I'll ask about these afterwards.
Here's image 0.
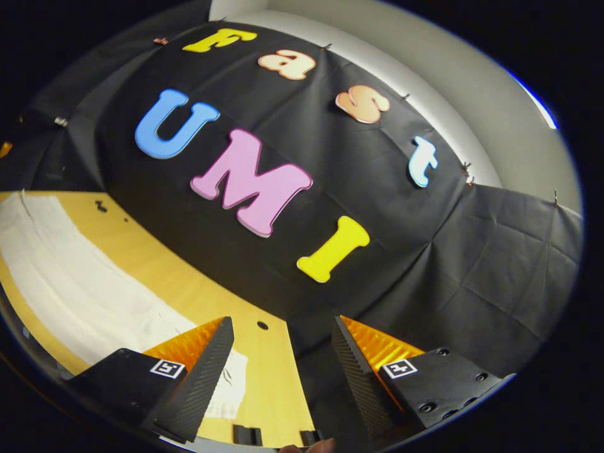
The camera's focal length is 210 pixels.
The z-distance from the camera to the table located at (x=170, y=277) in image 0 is 58.0 cm.
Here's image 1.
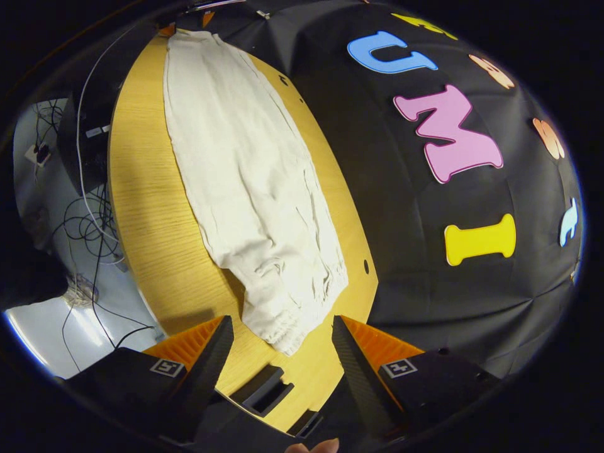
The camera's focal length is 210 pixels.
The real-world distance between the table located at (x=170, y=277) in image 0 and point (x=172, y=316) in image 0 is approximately 21.5 cm.
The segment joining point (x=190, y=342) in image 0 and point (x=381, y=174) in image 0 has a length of 85.3 cm.
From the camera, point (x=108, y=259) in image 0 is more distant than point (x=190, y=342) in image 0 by 29.6 cm.
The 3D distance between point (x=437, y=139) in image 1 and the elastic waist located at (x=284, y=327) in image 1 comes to 74.6 cm.
